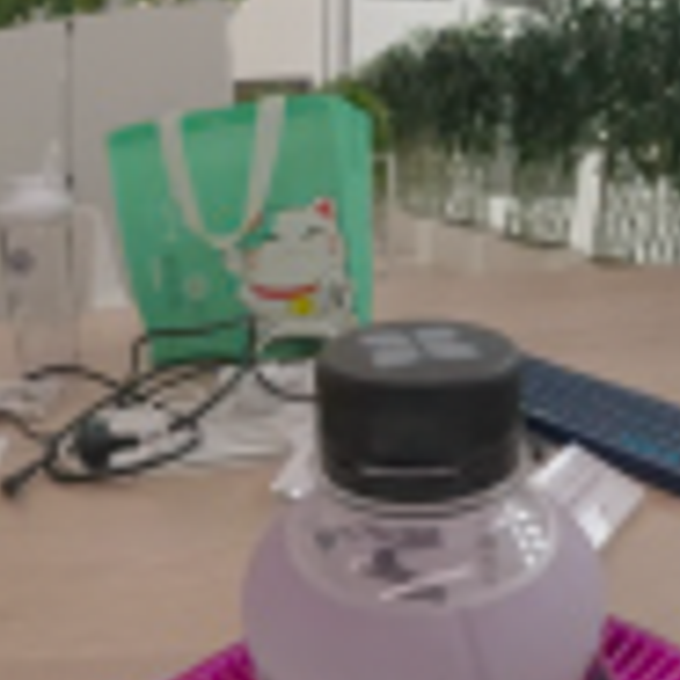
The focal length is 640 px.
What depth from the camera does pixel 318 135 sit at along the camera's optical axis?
60.7 cm

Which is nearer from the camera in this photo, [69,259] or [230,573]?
[230,573]

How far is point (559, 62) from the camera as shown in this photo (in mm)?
2894

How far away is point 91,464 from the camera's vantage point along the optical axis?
43.1cm

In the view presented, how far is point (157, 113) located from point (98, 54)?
41.8cm

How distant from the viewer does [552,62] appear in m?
2.953

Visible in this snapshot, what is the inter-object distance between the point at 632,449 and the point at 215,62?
2.737 m

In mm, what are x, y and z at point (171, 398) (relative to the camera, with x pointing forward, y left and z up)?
(562, 153, -51)

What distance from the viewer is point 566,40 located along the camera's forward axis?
111.19 inches

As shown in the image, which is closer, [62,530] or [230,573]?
[230,573]

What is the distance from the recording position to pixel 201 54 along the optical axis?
263.8 cm

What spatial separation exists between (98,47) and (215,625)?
288.9 cm

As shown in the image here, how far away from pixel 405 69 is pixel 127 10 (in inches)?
92.84

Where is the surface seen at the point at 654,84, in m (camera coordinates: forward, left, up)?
(2.370, -1.312, 1.140)

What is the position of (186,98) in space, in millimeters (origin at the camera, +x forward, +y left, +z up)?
(2678, 721, 1075)

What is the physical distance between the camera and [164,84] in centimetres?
264.0

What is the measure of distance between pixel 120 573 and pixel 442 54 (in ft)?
13.621

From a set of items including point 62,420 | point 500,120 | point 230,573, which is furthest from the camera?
point 500,120

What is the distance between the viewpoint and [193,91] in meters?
2.676

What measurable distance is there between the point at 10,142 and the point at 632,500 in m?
2.963

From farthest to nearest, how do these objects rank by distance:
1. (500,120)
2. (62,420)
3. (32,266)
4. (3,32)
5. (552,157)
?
(500,120) > (552,157) > (3,32) > (32,266) > (62,420)

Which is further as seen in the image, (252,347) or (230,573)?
(252,347)

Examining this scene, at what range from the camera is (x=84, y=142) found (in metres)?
2.630
